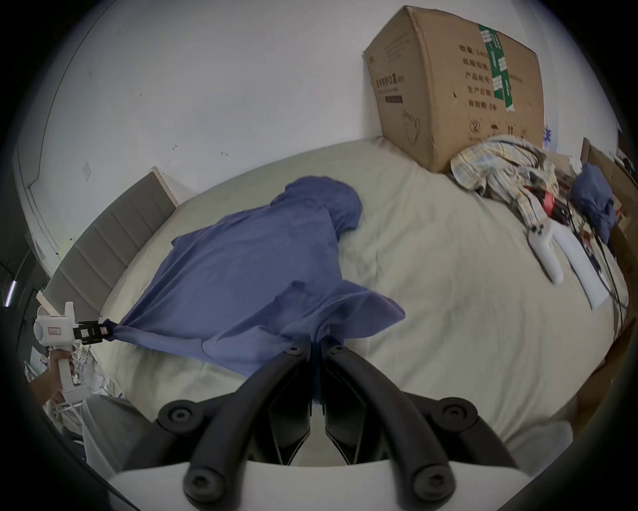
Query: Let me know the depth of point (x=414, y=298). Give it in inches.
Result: 8.8 in
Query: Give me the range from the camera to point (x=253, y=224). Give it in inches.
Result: 16.8 in
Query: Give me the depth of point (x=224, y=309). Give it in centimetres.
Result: 27.6 cm
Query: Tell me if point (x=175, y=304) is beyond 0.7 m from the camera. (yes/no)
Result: No
